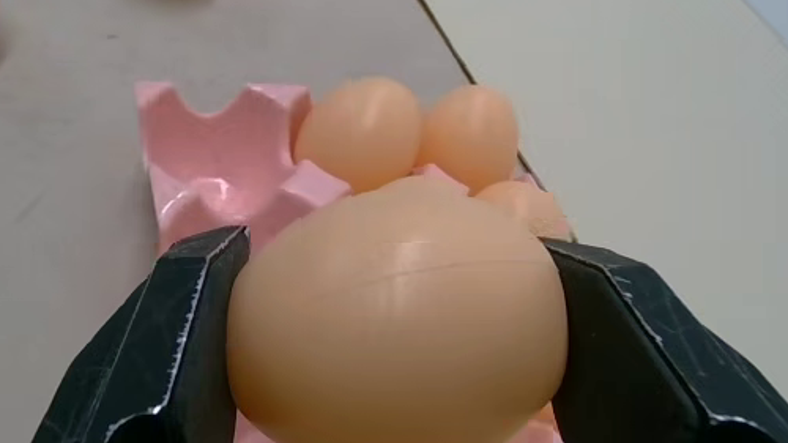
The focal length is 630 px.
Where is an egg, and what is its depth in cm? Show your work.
Location: (360, 134)
Endpoints: (316, 105), (415, 157)
Apparent size = √((415 - 316)² + (157 - 105)²) = 112 px
Physical size ≈ 3.6 cm
Depth = focal length · physical size / apparent size = 630 · 3.6 / 112 = 20.2 cm
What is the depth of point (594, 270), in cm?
7.9
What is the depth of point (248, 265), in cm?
8.8
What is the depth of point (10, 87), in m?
0.201
